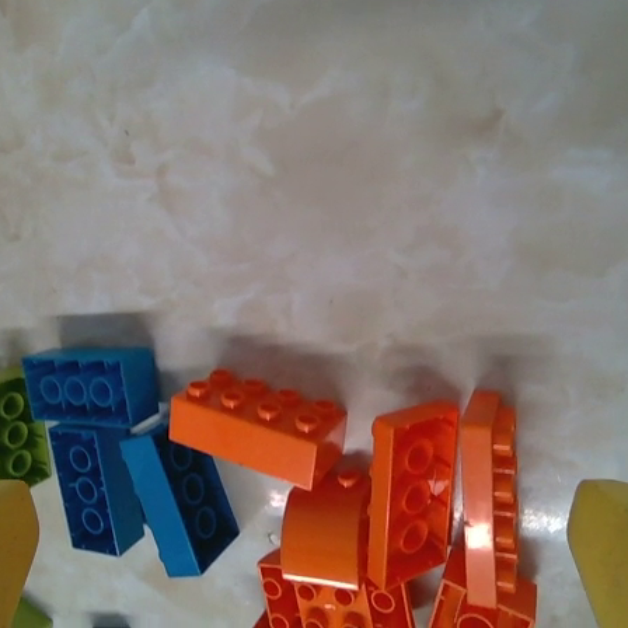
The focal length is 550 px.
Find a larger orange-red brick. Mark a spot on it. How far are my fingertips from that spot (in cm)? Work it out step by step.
Where the fingertips would meet: at (303, 507), depth ≈ 9.3 cm
Larger orange-red brick: at (279, 433), depth ≈ 20.0 cm
Ahead = object depth − fingertip depth = 20.0 − 9.3 = 10.7 cm
Right of the fingertips ≈ -0.8 cm
Down from the fingertips ≈ 1.3 cm
Distance = √(ahead² + right² + down²) = √(10.7² + (-0.8)² + 1.3²) = 10.8 cm
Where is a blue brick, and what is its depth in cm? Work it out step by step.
Pixel: (177, 481)
Edge pixels: (156, 427), (208, 566)
Size in pixels = √((208 − 156)² + (566 − 427)²) = 148 px
Physical size ≈ 6.4 cm
Depth = focal length × physical size / size in pixels = 550 × 6.4 / 148 = 23.8 cm
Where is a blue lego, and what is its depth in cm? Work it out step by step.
Pixel: (105, 520)
Edge pixels: (86, 428), (112, 554)
Size in pixels = √((112 − 86)² + (554 − 428)²) = 129 px
Physical size ≈ 6.3 cm
Depth = focal length × physical size / size in pixels = 550 × 6.3 / 129 = 26.9 cm
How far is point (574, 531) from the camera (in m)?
0.093
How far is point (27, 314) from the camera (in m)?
0.291
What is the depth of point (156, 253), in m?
0.248
